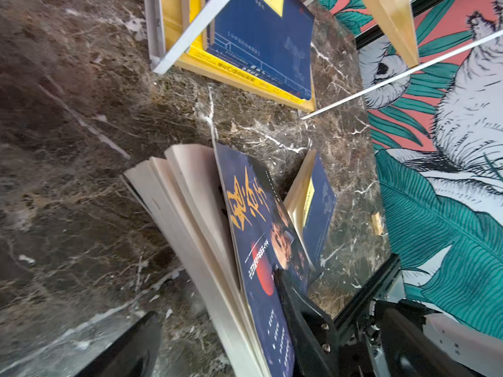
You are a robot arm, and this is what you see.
What's the image-vertical offset of the navy book seen at (259, 34) from the gripper's line in the wrist camera, in cm? Number only. Count up as positive. -> 13.0
what's the side-to-side gap from the fingers to the navy book seen at (259, 34)
I need it in cm. Number only. Use signs: + is right. -> -0.8
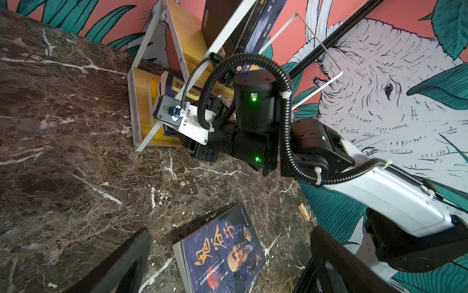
What's the image-vertical offset of the yellow label seen at (176, 81) from the gripper's line in the wrist camera, in cm? Number only. Use signs: + is up. -> 3.3
what's the side-to-side gap from the fingers to the yellow label seen at (176, 81)
I need it in cm. Number only. Use signs: + is right. -> -11.5
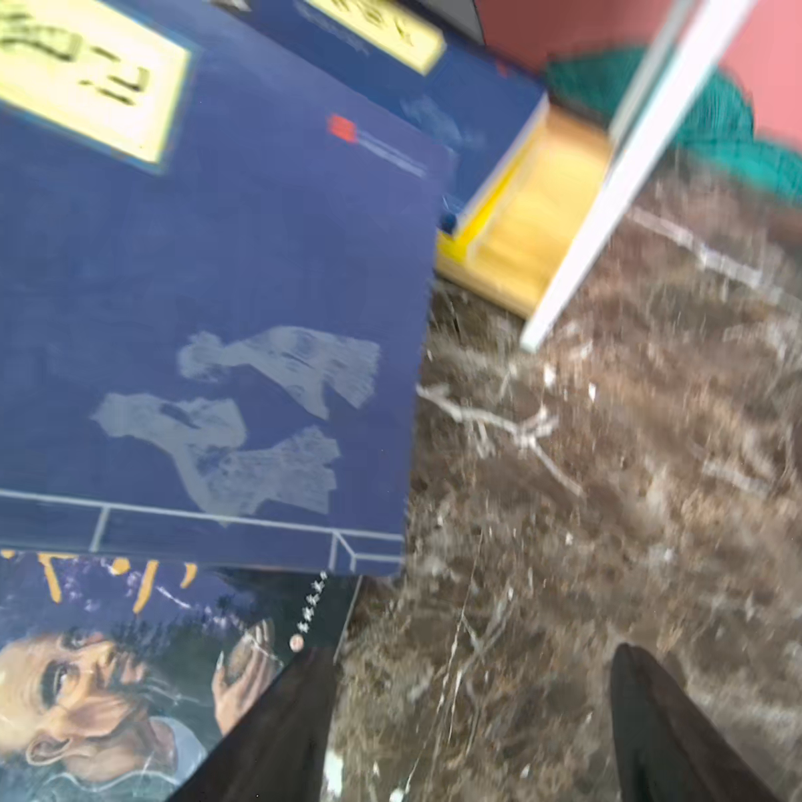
What's the image-vertical offset of the outermost navy book seen at (134, 218) from the gripper's line in the wrist camera, in cm? Number only. Positive means up. -> 7.8
what's the side-to-side gap from the fingers to the outermost navy book seen at (134, 218)
I need it in cm. Number only. Positive means right. -> -8.2
